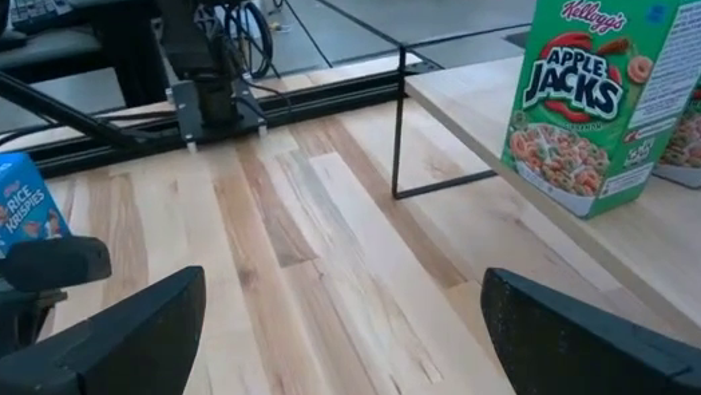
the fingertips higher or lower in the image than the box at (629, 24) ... Lower
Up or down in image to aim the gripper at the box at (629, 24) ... Up
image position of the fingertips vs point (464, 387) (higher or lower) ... Higher
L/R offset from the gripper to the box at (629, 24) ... Right: 136mm
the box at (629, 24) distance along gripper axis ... 118mm
